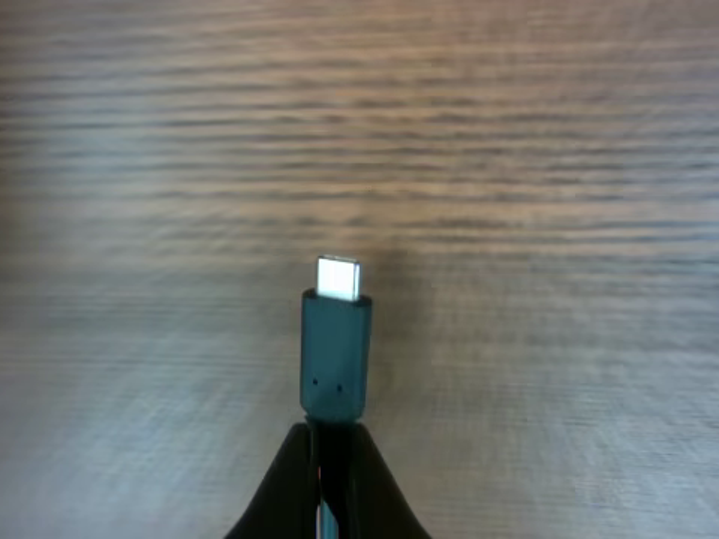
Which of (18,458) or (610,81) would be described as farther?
(18,458)

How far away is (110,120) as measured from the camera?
0.300 feet

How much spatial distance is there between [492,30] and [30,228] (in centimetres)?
9.9

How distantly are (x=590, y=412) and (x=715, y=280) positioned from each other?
35 mm

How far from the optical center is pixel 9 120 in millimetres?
92

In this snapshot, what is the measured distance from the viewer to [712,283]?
0.098 m

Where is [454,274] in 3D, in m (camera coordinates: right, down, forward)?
(0.019, 0.001, 0.098)

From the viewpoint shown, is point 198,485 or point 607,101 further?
point 198,485

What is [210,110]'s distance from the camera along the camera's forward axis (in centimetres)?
9.1

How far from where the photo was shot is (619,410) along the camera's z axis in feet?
0.345

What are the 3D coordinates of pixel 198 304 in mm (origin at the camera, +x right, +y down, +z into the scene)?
(-34, 7, 101)

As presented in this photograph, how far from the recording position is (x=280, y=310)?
3.97 inches

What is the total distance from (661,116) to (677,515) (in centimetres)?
8.7

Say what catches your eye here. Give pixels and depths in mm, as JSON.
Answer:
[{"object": "charger", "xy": [336, 357], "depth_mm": 90}]

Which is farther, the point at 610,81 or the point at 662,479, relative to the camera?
the point at 662,479

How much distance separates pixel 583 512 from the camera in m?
0.112

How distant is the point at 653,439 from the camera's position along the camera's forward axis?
0.107 m

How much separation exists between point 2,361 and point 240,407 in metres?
0.056
